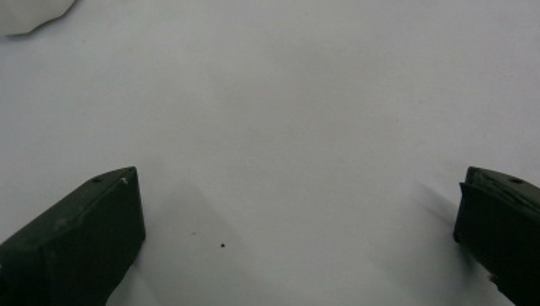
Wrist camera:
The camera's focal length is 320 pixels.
Prompt: quick q: the point at (520, 196) under 0.03 m from the cam? Answer yes or no.
Response: no

Prompt: farther from camera: the point at (503, 27) than the point at (130, 280)? Answer yes or no.
Response: yes

Prompt: Order the point at (259, 2) and the point at (183, 149) by distance to the camera: which is closest?
Response: the point at (183, 149)

Prompt: depth of the point at (141, 93)
I need it in metres.
Response: 0.119 m

Prompt: Can you estimate how far the point at (183, 149) is from the point at (259, 2)? I need it in metres.
Response: 0.077 m

Prompt: Calculate the distance from the point at (503, 27) to the point at (520, 196). I need it in metres.
Response: 0.100 m

Prompt: Tell me the distance from the viewpoint to the point at (255, 186). I need it in metres.
Response: 0.102 m

